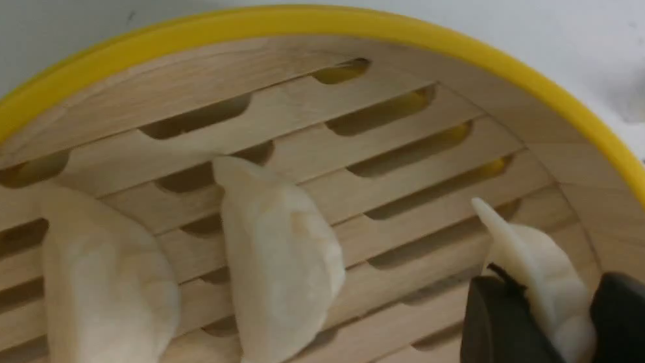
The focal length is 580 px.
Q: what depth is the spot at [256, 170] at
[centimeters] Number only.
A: 15.5
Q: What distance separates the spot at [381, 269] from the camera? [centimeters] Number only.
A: 17.1
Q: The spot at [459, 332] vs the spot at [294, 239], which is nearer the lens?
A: spot at [294, 239]
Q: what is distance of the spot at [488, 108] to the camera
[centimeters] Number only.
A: 17.5
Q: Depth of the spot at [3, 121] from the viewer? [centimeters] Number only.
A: 11.2
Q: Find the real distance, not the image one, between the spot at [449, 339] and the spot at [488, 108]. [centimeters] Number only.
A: 7.1
